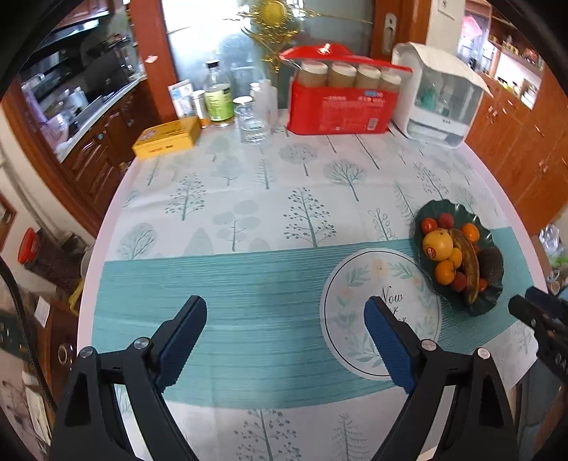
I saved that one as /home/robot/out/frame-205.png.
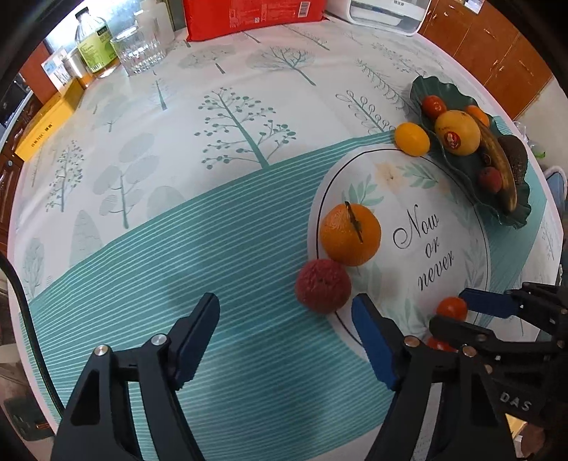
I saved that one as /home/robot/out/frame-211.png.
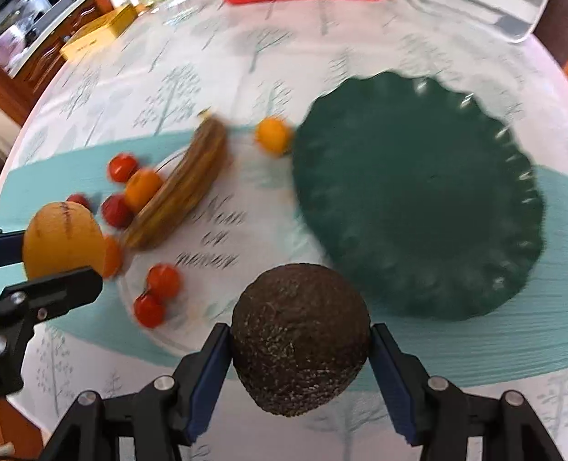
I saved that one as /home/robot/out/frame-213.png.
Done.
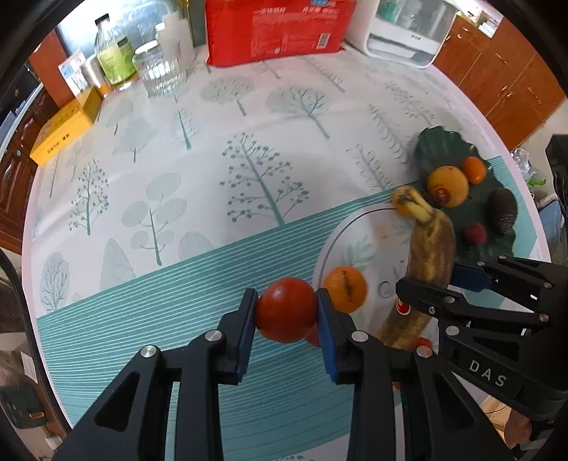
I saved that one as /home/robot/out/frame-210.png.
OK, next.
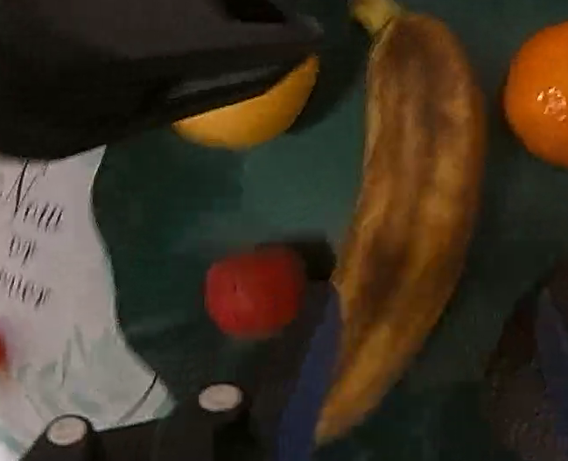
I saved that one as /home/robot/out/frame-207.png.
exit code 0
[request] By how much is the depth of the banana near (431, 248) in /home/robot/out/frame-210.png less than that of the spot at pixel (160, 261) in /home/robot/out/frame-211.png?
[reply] 27 mm
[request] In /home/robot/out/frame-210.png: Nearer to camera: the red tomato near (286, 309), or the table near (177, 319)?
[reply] The red tomato
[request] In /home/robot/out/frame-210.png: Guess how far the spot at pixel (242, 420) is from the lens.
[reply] 152 mm
